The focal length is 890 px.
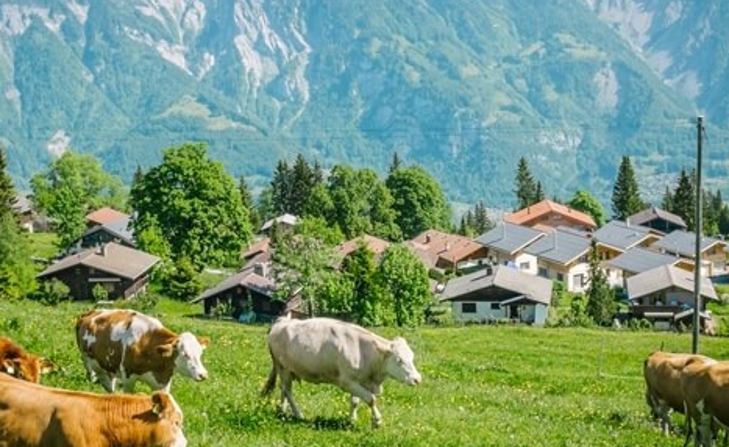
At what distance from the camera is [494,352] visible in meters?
50.2

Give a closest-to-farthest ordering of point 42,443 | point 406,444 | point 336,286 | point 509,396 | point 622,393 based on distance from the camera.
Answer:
point 42,443 < point 406,444 < point 509,396 < point 622,393 < point 336,286

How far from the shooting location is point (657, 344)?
2381 inches

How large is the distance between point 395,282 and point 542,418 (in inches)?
2108

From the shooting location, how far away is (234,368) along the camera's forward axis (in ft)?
80.5

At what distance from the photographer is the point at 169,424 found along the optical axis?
10.9 meters

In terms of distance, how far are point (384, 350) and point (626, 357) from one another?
3816cm

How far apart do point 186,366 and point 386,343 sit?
4212mm

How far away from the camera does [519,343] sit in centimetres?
6016

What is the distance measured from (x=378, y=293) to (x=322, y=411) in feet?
179

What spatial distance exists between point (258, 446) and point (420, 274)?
62.7m

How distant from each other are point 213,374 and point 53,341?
14.0ft

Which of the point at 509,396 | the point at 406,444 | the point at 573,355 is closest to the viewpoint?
the point at 406,444

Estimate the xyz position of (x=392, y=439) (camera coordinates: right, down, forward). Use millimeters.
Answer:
(501, 3896, 16091)

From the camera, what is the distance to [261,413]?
17.4 metres

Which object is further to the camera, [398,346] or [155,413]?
[398,346]

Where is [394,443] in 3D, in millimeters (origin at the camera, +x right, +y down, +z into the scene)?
(522, 3900, 15880)

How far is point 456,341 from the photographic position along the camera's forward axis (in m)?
57.7

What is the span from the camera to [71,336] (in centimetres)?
2473

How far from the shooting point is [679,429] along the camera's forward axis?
2121cm

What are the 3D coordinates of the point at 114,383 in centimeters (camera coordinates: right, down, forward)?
(-504, 323, 1784)

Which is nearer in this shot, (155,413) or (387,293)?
(155,413)

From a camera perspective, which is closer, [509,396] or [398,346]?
[398,346]
